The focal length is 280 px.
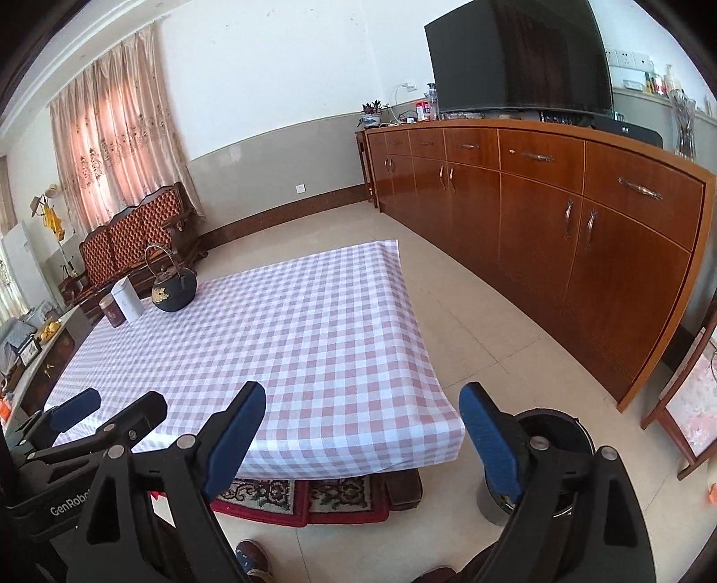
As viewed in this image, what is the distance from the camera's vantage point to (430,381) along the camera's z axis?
36.0 centimetres

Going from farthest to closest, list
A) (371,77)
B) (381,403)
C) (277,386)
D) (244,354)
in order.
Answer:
(371,77), (244,354), (277,386), (381,403)

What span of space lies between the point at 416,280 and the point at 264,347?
3.442 feet

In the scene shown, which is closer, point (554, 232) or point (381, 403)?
point (381, 403)

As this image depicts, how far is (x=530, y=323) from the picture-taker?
971 millimetres

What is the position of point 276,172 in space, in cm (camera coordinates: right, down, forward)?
(-84.3, -135.5, 241.9)

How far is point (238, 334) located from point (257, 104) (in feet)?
8.588

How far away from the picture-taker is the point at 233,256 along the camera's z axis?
87.82 inches

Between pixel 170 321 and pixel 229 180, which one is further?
pixel 229 180

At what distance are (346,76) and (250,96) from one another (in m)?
0.971

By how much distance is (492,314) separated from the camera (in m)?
1.061

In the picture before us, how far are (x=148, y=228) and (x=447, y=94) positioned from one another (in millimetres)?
2843

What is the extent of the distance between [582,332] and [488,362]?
0.365 meters

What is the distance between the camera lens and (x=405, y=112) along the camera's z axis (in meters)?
1.813

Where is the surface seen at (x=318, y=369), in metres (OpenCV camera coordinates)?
(-0.061, 0.086, 0.384)

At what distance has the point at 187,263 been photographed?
1.990m

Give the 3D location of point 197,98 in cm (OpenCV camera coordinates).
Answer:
(-159.7, -205.0, 173.1)

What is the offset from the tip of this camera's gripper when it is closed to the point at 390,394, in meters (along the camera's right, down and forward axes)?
(0.035, 0.068, 0.196)

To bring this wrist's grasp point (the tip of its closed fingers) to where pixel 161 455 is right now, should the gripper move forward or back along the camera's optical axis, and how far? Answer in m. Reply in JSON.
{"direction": "back", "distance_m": 0.068}

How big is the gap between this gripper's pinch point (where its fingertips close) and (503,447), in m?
0.073

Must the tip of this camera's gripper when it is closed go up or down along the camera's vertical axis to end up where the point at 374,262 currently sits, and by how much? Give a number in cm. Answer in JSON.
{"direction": "up", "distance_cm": 14.1}

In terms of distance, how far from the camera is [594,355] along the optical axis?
0.669 metres

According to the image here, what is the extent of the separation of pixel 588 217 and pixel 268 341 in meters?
0.883

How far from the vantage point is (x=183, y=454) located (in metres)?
0.064

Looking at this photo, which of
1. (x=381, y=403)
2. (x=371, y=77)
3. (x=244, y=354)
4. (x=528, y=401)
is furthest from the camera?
(x=371, y=77)

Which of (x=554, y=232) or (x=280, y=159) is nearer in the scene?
(x=554, y=232)

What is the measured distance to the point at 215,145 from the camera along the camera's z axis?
81.71 inches
